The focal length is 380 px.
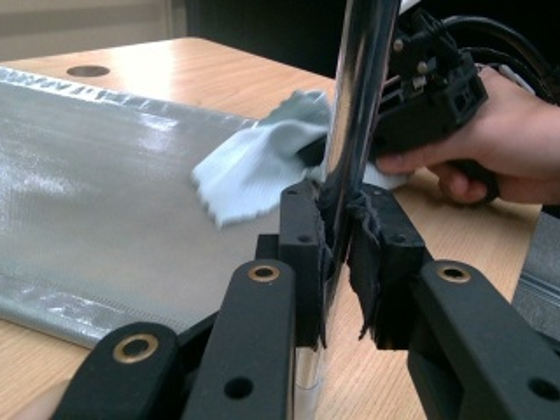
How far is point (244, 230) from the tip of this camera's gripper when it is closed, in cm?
14.5

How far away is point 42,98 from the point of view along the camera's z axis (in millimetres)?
402

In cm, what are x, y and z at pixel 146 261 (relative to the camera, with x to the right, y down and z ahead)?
(-7.7, 3.0, 22.2)

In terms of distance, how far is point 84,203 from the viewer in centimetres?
26.1

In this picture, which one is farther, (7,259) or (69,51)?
(69,51)

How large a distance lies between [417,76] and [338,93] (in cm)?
16.5

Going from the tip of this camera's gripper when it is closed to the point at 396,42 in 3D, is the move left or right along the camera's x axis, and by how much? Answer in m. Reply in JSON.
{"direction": "right", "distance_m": 0.052}

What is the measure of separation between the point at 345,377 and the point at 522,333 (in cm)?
13.1

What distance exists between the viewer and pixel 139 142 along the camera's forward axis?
0.339m

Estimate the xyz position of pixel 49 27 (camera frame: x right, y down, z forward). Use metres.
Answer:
(-0.870, -0.693, 1.464)

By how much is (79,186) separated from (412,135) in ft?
0.769

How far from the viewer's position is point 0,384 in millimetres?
159

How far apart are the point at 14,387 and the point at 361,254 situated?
0.157 m

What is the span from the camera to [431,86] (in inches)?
8.88

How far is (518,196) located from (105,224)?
0.926 ft

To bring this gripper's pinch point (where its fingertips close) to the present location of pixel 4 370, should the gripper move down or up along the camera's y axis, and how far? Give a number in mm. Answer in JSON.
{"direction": "down", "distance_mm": 60}

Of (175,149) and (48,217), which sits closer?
(48,217)

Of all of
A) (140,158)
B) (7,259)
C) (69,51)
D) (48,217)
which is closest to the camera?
(7,259)

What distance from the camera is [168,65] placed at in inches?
21.19

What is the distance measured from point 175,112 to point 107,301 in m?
0.253

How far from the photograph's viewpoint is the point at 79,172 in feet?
0.960

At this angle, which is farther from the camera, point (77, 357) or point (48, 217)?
point (48, 217)

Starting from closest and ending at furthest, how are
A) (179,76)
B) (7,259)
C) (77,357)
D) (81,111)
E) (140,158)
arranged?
1. (77,357)
2. (7,259)
3. (140,158)
4. (81,111)
5. (179,76)

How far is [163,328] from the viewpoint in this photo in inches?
2.46

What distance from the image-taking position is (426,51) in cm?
20.9

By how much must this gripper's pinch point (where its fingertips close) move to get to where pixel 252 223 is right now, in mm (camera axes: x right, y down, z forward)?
(-32, 1, 147)

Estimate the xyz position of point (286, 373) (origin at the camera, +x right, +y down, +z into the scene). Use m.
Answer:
(0.001, 0.022, 0.051)
